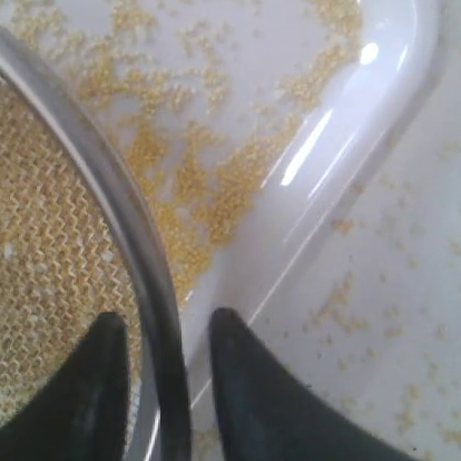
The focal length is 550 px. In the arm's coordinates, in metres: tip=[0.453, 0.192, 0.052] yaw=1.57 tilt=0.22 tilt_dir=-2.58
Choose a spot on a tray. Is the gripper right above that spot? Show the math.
Tray: pixel (357, 109)
Where the gripper would land: (174, 313)
Offset right in the picture ≈ 0.045 m
Offset up in the picture ≈ 0.055 m
Picture right, in the arm's axes = (cos(yaw), sin(yaw)) = (cos(1.57), sin(1.57)) = (0.001, 1.000)
Picture up, in the arm's axes = (-sin(yaw), cos(yaw)) = (-1.000, 0.001)
Move = offset right × picture right + offset up × picture up = 0.045 × (0.001, 1.000) + 0.055 × (-1.000, 0.001) = (-0.055, 0.045) m
Target = tip + move = (0.453, 0.192) + (-0.055, 0.045) = (0.398, 0.237) m
Distance to move = √((-0.055)² + 0.045²) = 0.071 m
Lined up (within 0.02 m)? 0.071 ≥ 0.02, so no
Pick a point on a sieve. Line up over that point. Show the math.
Sieve: pixel (80, 133)
Where the gripper would land: (174, 313)
Offset right in the picture ≈ -0.023 m
Offset up in the picture ≈ 0.048 m
Picture right, in the arm's axes = (cos(yaw), sin(yaw)) = (cos(1.57), sin(1.57)) = (0.001, 1.000)
Picture up, in the arm's axes = (-sin(yaw), cos(yaw)) = (-1.000, 0.001)
Move = offset right × picture right + offset up × picture up = -0.023 × (0.001, 1.000) + 0.048 × (-1.000, 0.001) = (-0.048, -0.023) m
Target = tip + move = (0.453, 0.192) + (-0.048, -0.023) = (0.405, 0.169) m
Distance to move = √((-0.048)² + (-0.023)²) = 0.053 m
Lined up before the move (within 0.02 m)? 0.053 ≥ 0.02, so no
